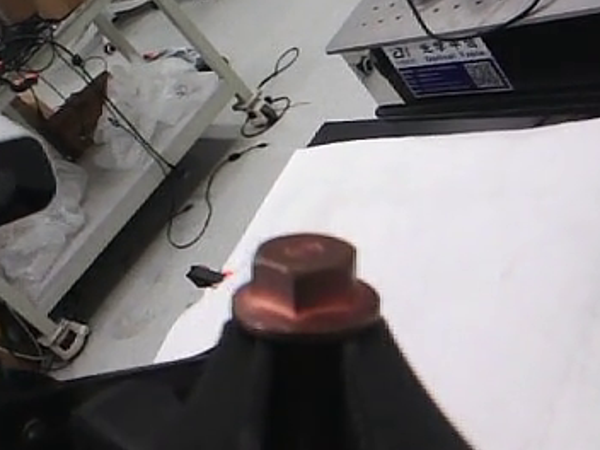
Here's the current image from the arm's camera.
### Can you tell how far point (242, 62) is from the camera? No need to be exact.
125 in

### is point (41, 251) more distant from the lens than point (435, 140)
yes

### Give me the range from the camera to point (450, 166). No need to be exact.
27 in

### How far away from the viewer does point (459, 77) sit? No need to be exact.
30 in

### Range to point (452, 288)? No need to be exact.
23 in

